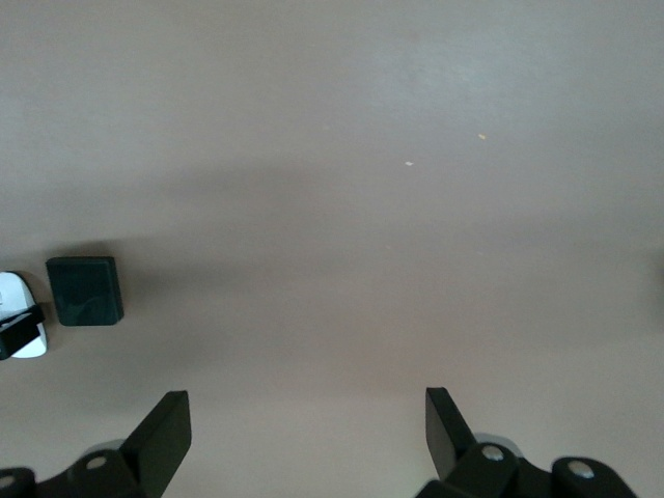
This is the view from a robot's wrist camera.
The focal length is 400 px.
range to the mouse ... 46.3 cm.
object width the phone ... 7.5 cm.
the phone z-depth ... 46.3 cm.
